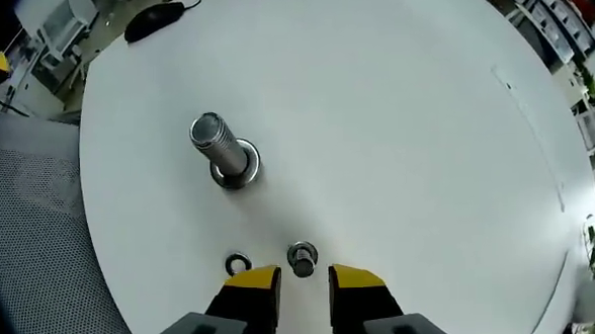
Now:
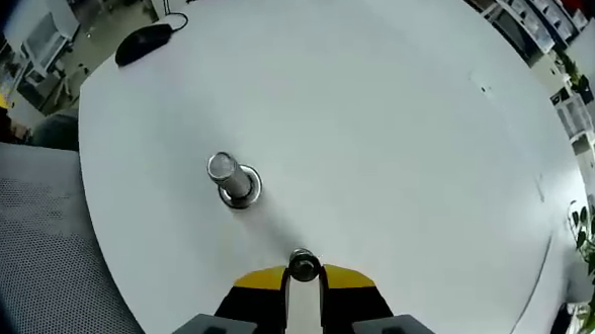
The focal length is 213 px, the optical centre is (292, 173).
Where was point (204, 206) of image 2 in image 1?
[198, 185]
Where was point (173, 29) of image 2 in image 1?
[185, 7]
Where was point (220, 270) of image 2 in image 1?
[208, 257]
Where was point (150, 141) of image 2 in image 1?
[150, 114]
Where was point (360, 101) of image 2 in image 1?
[378, 83]
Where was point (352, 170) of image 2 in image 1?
[366, 155]
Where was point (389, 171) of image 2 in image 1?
[407, 160]
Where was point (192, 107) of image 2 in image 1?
[197, 81]
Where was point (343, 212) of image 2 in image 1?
[353, 201]
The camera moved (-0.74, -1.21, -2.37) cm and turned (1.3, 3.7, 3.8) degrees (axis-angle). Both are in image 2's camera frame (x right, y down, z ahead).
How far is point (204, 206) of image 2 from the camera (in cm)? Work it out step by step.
In image 1: (198, 185)
Lens distortion: too large to triangulate
Depth by eye ~ 18.7 cm
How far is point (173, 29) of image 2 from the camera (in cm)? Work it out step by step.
In image 1: (185, 7)
Lens distortion: too large to triangulate
Depth by eye ~ 25.7 cm
